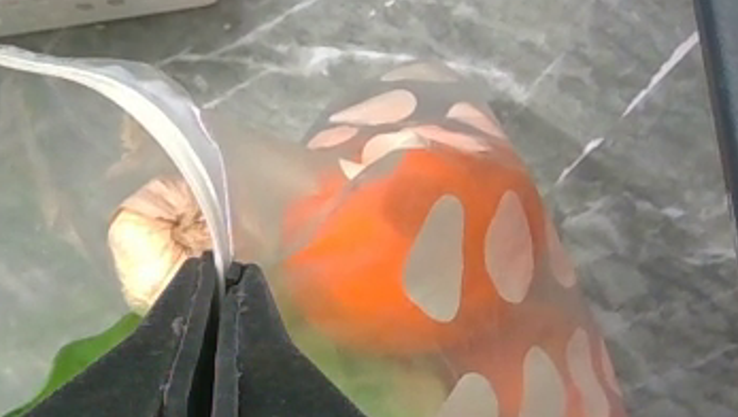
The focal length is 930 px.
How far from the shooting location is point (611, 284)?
38.6 centimetres

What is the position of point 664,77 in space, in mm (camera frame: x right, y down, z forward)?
(123, -56, 404)

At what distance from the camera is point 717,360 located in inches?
14.85

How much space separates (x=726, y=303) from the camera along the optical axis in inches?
15.05

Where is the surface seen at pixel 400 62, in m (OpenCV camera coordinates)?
(0.013, -0.065, 0.413)

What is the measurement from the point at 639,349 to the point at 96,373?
31.8cm

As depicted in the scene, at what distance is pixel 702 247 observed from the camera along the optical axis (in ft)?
1.271

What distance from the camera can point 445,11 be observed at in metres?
0.418

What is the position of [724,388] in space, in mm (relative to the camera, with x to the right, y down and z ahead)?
(134, 68, 375)

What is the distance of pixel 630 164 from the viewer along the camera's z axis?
1.302ft

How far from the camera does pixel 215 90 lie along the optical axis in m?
0.415

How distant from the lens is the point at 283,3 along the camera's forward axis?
0.423 metres

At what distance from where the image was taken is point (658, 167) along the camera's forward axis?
39.6 centimetres
